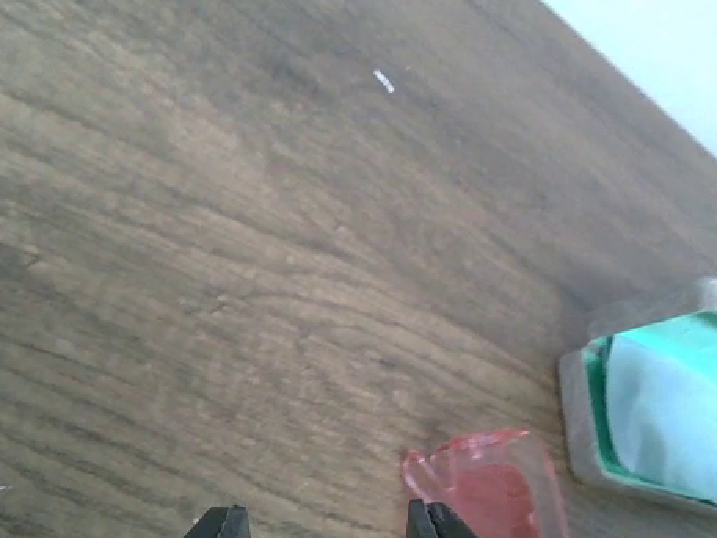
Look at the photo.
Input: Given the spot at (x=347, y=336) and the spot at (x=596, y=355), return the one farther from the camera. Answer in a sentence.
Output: Between the spot at (x=347, y=336) and the spot at (x=596, y=355), the object deeper in the scene is the spot at (x=596, y=355).
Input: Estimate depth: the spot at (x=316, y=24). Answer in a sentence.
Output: From the lens, the spot at (x=316, y=24) is about 33.0 centimeters away.
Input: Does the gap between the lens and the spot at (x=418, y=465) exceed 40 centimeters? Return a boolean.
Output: False
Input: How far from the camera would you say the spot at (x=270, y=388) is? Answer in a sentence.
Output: From where the picture was taken, the spot at (x=270, y=388) is about 21.3 centimeters away.
